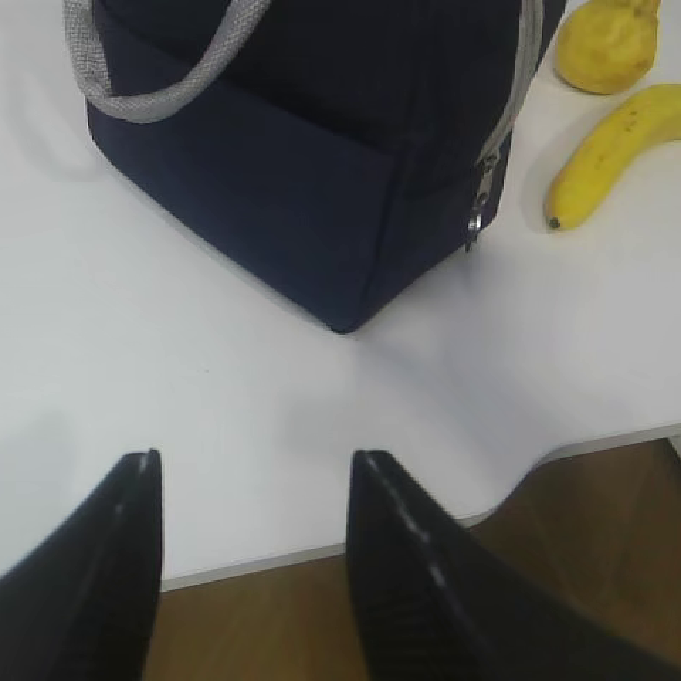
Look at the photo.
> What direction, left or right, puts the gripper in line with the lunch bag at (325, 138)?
From what I can see, right.
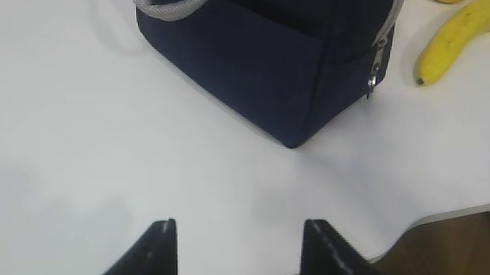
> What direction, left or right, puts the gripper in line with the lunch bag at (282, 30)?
From what I can see, right.
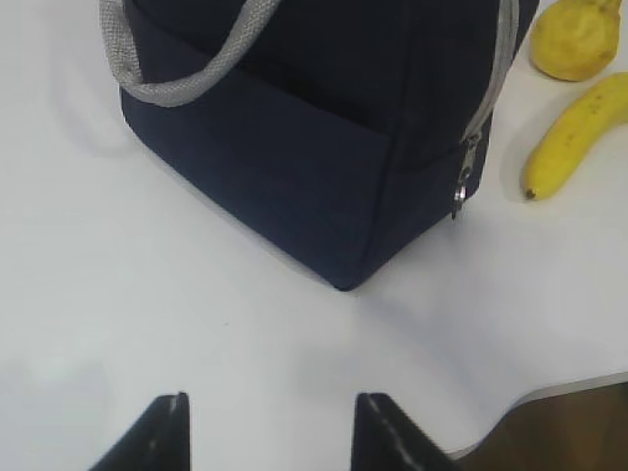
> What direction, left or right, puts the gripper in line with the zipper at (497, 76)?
From what I can see, right.
